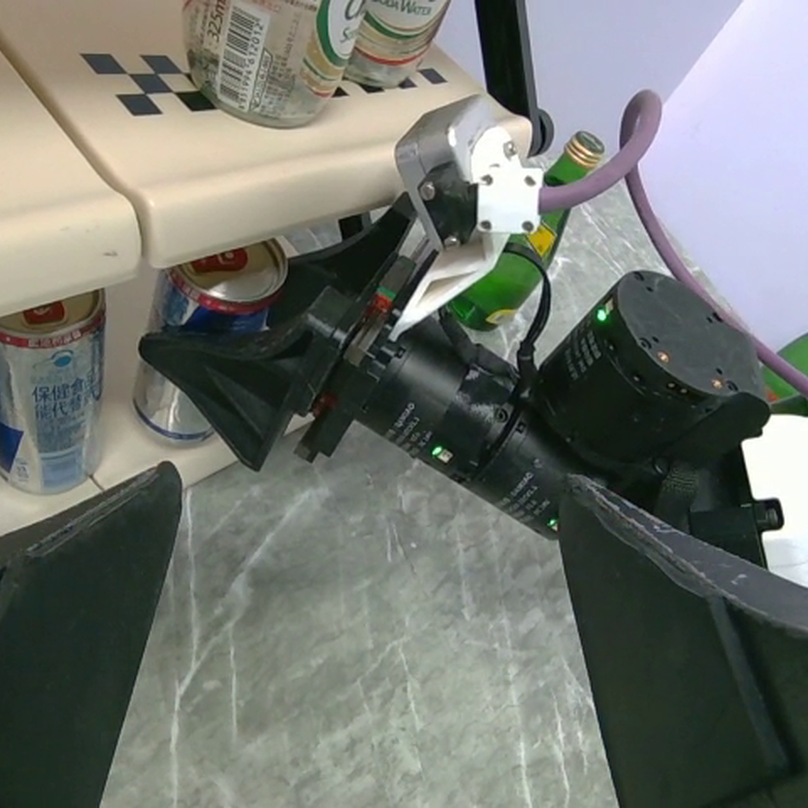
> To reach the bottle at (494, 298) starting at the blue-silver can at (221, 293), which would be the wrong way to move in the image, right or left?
left
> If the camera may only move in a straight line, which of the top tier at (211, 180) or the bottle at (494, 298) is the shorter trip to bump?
the top tier
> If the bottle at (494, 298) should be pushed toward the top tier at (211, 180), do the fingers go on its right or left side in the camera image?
right
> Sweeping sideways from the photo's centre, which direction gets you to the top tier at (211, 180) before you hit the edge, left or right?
left
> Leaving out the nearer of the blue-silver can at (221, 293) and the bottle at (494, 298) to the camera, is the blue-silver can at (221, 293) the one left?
no
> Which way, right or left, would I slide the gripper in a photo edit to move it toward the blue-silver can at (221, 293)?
left
